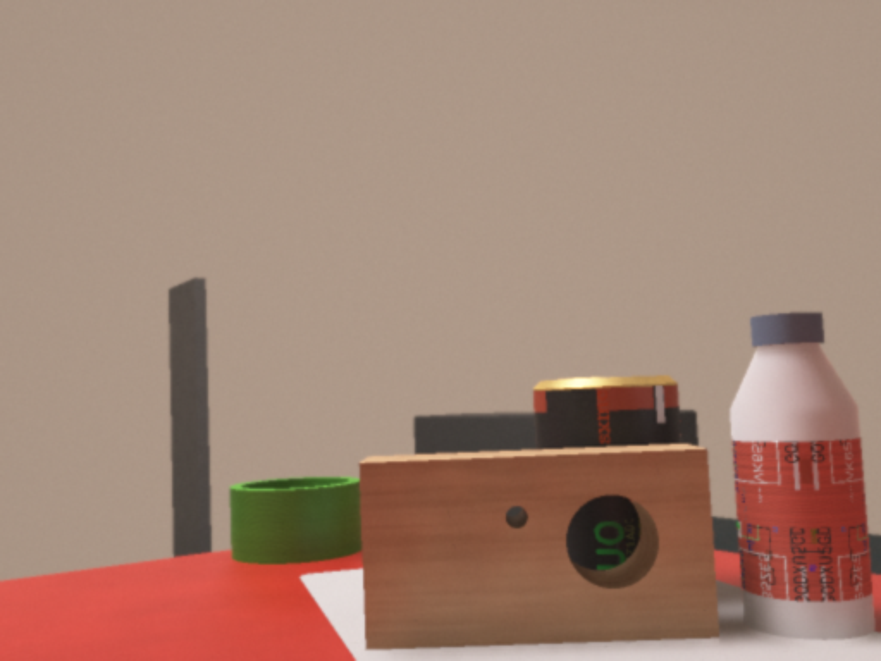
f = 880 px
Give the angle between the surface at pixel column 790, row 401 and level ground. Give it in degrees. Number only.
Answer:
65
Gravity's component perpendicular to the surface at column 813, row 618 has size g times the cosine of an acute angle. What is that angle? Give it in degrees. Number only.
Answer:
90
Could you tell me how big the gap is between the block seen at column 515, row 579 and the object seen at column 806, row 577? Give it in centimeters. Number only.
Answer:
1.7
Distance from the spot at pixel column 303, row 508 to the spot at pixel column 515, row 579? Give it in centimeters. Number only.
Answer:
24.2
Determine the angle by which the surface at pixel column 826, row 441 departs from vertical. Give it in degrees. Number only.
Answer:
1
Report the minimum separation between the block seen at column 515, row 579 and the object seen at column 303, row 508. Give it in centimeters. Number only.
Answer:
18.0
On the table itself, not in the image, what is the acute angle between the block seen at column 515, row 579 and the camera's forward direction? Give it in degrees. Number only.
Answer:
89
